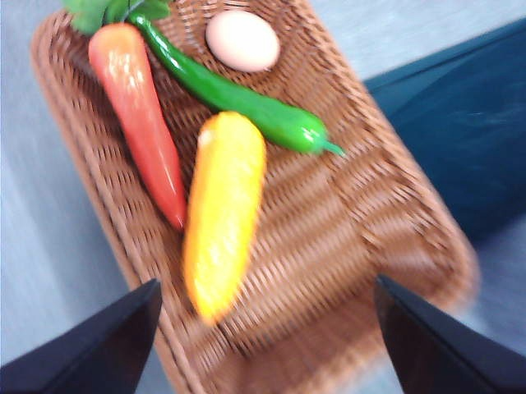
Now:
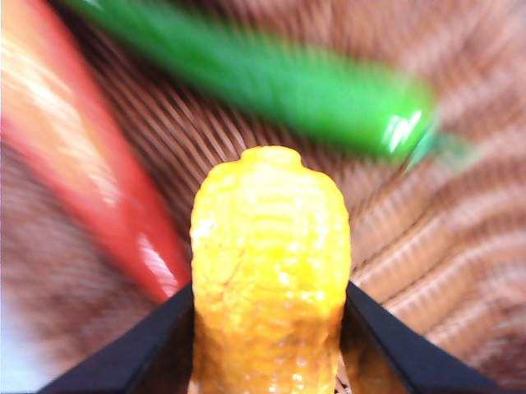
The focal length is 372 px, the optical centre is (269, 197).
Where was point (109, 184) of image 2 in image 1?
[156, 142]
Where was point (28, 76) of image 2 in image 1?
[133, 79]
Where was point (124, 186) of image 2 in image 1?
[163, 146]
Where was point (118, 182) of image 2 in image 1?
[161, 143]
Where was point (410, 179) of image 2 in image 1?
[317, 174]
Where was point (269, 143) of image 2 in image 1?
hidden
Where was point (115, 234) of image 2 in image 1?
[151, 172]
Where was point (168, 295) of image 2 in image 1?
[173, 215]
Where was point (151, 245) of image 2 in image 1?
[170, 182]
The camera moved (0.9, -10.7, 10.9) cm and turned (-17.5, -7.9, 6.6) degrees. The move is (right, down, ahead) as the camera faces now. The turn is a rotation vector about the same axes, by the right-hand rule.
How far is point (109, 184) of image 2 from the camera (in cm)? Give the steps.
In image 1: (156, 142)
Lens distortion: small
With the camera's turn undone = (156, 142) rotated by (17.5, 7.9, -6.6) degrees = (190, 33)
Parallax in y = 33 - 184 = -151 px
Pixels from centre = 33 - 197 = -164 px
Depth = (focal length * move down - pixels from centre * move ahead) / parallax = (372 * (-10.7) - (-164) * 10.9) / (-151) = (-3980.4 - (-1787.6)) / (-151) = -2192.8 / (-151) = 14.5 cm
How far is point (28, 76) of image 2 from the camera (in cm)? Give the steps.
In image 1: (133, 79)
Lens distortion: small
With the camera's turn undone = (133, 79) rotated by (17.5, 7.9, -6.6) degrees = (152, -38)
Parallax in x = 152 - 28 = 124 px
Pixels from centre = 152 - 269 = -117 px
Depth = (focal length * move right - pixels from centre * move ahead) / parallax = (372 * 0.9 - (-117) * 10.9) / 124 = (334.8 - (-1275.3)) / 124 = 1610.1 / 124 = 13.0 cm
